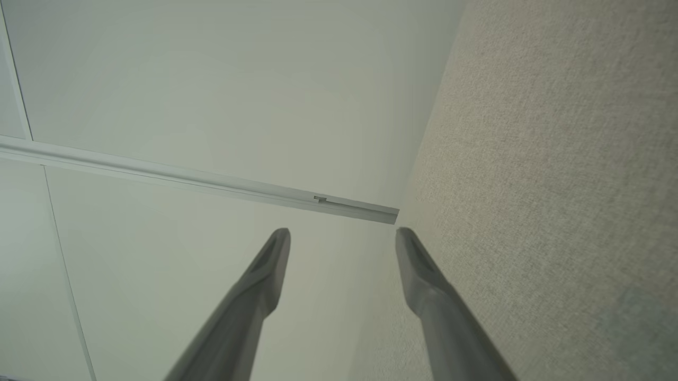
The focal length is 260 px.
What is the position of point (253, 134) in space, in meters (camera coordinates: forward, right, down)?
(0.658, -0.213, -0.196)

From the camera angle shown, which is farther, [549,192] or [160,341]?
[160,341]

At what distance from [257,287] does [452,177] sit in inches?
10.07

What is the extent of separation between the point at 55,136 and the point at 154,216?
30.3 centimetres

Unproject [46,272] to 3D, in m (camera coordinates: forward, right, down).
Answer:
(0.802, -0.948, 0.196)

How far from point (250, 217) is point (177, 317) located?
0.485 meters

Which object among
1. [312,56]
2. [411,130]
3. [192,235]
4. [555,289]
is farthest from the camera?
[192,235]

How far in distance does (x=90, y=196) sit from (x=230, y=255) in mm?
415

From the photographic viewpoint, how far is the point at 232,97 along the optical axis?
62.0 cm

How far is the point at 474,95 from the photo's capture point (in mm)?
266

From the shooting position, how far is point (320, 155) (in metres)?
0.685

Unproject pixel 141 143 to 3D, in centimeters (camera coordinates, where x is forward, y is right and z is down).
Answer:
(65.5, -50.2, -17.5)

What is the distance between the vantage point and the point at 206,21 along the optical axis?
553 millimetres

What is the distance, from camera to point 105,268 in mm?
808

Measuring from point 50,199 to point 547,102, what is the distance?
3.613 feet

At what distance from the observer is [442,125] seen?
33.8 centimetres

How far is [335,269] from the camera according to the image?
2.785ft

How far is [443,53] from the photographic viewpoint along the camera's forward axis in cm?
59.7

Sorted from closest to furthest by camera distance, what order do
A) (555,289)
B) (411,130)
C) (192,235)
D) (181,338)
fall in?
(555,289) < (411,130) < (192,235) < (181,338)

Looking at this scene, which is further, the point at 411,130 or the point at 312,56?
the point at 411,130

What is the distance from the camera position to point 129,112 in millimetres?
622

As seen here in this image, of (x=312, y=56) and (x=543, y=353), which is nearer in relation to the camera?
(x=543, y=353)

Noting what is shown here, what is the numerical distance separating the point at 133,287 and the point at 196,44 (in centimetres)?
76.8
